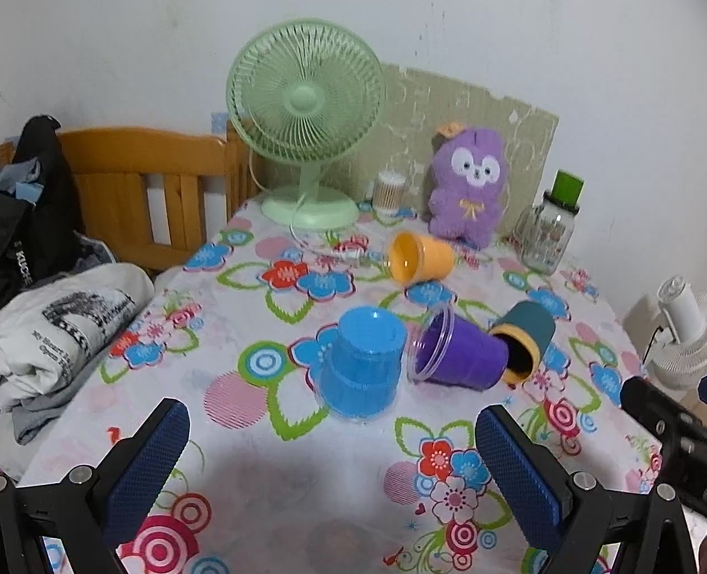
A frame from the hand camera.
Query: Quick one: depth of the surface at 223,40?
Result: 0.521 m
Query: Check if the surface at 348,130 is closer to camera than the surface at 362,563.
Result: no
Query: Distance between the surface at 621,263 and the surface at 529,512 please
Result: 0.897 m
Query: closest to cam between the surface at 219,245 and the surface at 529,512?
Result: the surface at 529,512
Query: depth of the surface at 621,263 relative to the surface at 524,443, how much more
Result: 0.600 m
